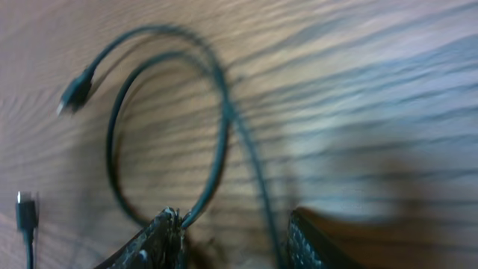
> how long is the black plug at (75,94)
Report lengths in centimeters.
3.4
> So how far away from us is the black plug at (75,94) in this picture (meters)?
0.184
